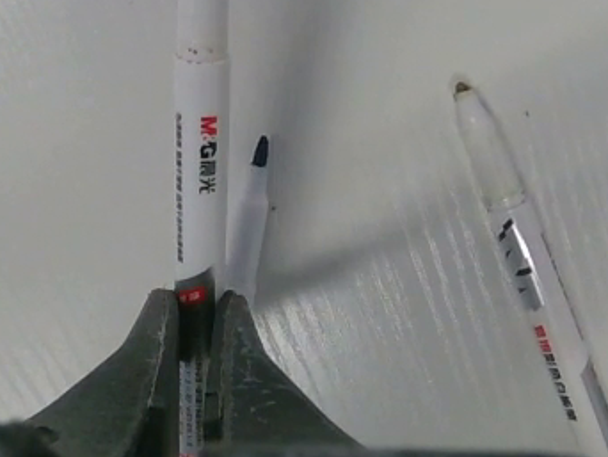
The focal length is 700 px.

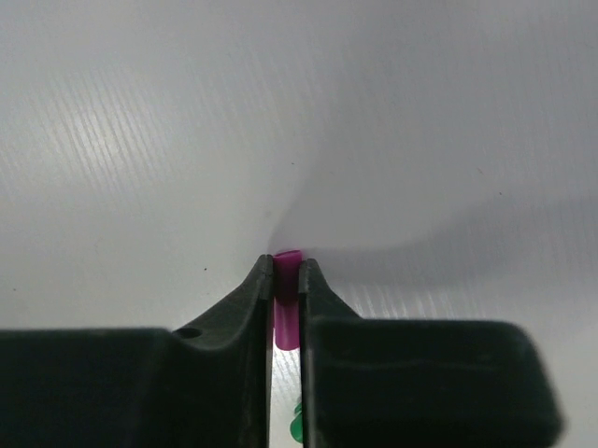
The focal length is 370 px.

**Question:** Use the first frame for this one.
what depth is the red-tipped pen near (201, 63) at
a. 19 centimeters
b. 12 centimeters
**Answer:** b.

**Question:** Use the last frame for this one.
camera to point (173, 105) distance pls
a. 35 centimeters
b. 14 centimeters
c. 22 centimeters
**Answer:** b.

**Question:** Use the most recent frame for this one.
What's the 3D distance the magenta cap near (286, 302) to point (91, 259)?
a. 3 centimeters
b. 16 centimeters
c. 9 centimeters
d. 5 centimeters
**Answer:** c.

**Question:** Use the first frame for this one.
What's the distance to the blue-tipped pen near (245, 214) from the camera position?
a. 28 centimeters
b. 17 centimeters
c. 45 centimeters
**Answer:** b.

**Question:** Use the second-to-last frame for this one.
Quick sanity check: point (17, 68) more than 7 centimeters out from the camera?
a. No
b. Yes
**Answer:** b.

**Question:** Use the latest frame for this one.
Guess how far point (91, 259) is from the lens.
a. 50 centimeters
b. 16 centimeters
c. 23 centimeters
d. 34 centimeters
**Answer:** b.

